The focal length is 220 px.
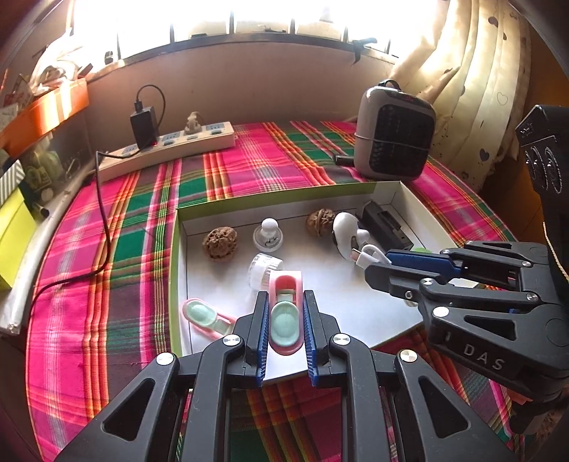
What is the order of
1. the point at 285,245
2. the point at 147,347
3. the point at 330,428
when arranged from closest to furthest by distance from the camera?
the point at 330,428 < the point at 147,347 < the point at 285,245

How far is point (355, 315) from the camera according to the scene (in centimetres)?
15.3

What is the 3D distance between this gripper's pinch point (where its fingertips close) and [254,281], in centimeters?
2.7

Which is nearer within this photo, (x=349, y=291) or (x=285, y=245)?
(x=349, y=291)

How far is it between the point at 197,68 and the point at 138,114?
20.9 centimetres

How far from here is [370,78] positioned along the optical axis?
42.7 centimetres

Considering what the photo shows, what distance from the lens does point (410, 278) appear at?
11.0 centimetres

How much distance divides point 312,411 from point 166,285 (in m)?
0.146

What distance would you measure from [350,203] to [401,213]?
0.066 metres

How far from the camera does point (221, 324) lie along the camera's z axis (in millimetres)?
124

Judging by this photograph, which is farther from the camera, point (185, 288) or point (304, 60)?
point (304, 60)

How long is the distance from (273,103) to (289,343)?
517mm

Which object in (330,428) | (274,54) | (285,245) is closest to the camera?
(330,428)

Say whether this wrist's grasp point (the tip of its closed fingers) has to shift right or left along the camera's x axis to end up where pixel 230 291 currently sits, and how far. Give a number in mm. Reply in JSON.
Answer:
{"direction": "left", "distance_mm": 41}

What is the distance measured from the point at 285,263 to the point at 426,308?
0.392ft

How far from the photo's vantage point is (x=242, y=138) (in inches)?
14.23

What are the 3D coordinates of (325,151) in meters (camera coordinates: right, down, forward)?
(0.069, -0.149, 0.339)

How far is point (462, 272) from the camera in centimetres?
10.4

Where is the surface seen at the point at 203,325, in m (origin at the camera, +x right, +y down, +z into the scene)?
(-0.049, 0.051, 0.120)

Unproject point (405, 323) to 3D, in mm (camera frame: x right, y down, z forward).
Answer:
(97, 65, 148)

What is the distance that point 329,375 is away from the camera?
2.53 inches

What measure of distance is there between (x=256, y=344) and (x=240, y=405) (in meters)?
0.074

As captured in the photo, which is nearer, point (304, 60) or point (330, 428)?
point (330, 428)

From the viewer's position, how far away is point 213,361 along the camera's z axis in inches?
2.57

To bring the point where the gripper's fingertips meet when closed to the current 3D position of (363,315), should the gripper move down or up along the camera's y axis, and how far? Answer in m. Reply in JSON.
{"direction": "down", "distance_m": 0.021}

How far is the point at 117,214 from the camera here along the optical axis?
8.55 inches

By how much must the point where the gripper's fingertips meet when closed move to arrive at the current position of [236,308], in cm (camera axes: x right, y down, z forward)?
(-3.5, 1.4, 2.3)
